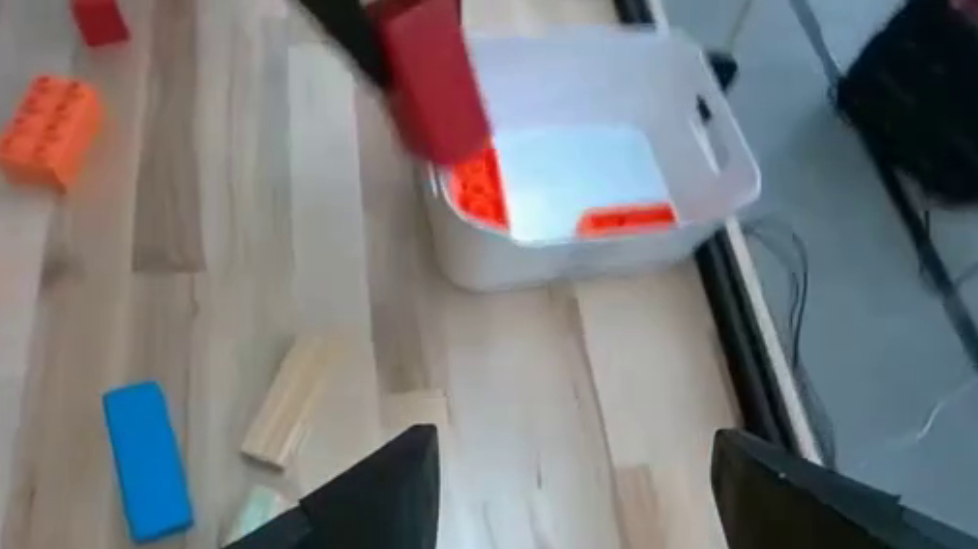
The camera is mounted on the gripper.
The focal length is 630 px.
Should an alarm that triggers when the blue block at (142, 445) is right of the gripper in the camera view stay silent?
Answer:
yes
In a left-right flipped copy of this image, is the gripper to the left or right of the red block at (443, 91)?
Answer:
left
If the blue block at (142, 445) were packed so it is in the same image column as the red block at (443, 91), would that mean pushing it right?
Answer:
yes
